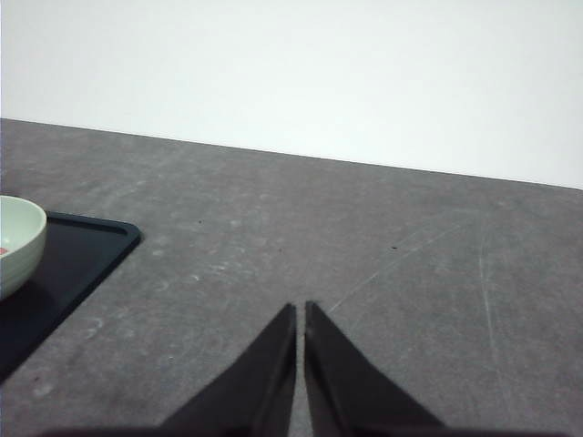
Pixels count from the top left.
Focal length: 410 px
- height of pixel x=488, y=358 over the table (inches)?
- 0.0 inches
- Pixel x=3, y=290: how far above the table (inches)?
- 1.3 inches
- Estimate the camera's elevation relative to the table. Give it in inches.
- 9.0 inches
